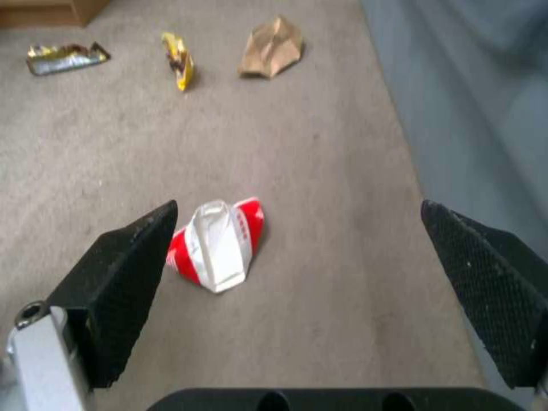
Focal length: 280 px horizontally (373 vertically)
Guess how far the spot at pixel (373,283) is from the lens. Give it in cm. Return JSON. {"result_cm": 39.0}
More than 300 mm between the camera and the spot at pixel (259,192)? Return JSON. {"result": true}
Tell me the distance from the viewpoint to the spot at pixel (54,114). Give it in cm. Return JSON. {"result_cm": 68.3}
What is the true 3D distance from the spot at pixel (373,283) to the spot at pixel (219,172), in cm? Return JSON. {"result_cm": 31.2}
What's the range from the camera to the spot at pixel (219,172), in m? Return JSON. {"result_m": 0.533}
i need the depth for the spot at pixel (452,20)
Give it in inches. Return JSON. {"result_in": 12.5}
